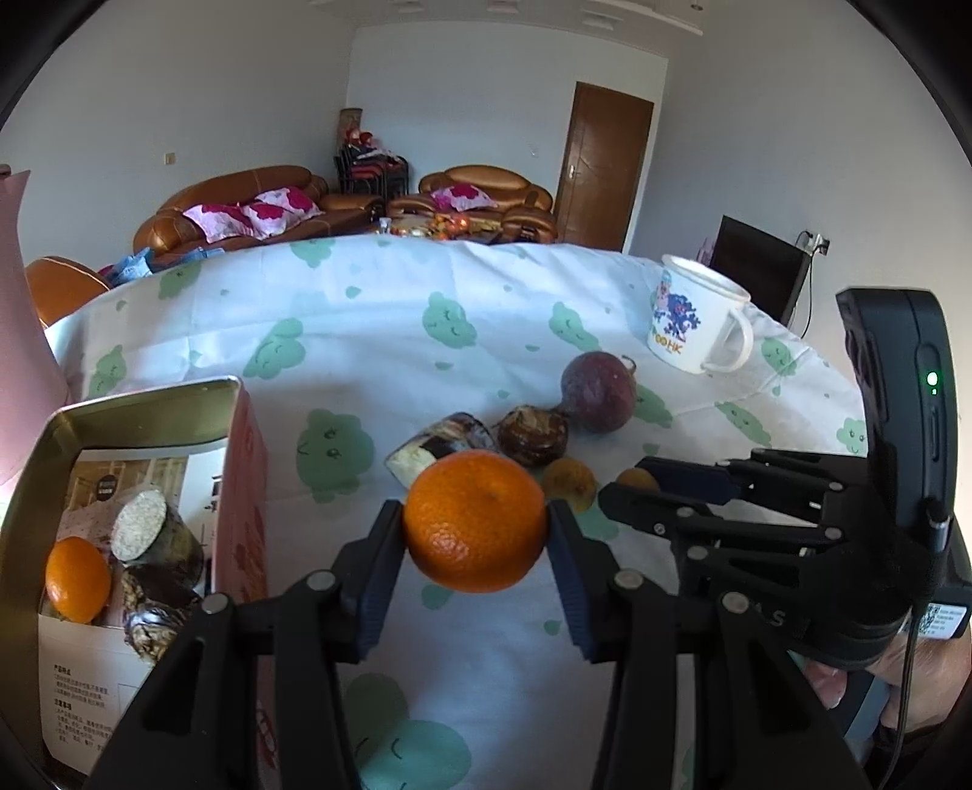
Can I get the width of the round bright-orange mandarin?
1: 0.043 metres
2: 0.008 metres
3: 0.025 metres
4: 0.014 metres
1
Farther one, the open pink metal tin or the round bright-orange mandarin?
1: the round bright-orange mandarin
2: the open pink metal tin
2
